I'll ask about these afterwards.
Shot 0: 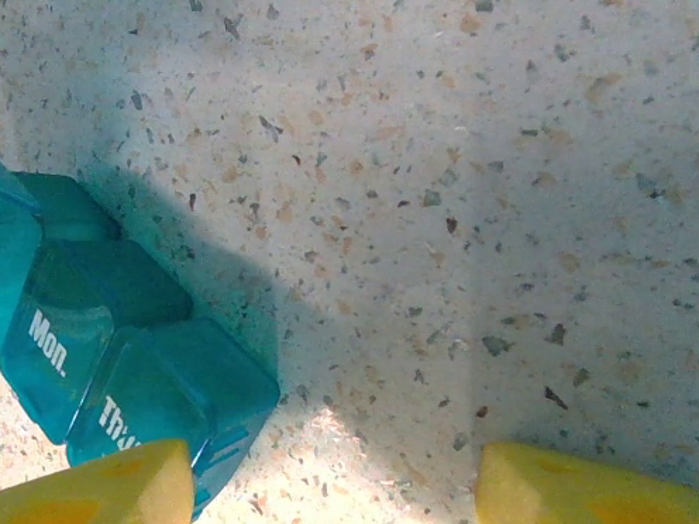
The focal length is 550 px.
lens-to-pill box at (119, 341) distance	106 millimeters
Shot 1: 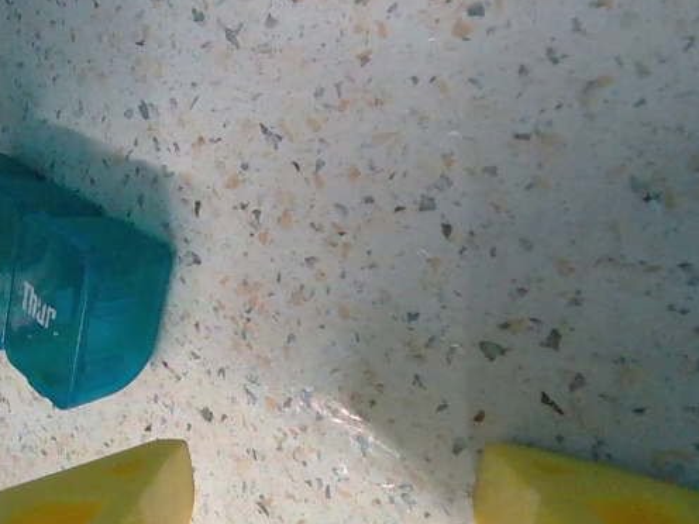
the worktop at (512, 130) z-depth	87 millimeters
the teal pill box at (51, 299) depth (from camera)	118 millimeters
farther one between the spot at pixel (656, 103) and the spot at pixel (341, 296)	The spot at pixel (341, 296)
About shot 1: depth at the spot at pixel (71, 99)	147 millimeters
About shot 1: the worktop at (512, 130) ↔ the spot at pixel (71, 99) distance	120 millimeters
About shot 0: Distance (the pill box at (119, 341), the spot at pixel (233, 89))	56 millimeters
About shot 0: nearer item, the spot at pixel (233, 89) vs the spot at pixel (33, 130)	The spot at pixel (233, 89)
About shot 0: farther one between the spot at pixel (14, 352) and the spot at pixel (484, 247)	The spot at pixel (14, 352)
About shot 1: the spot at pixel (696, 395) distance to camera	77 millimeters
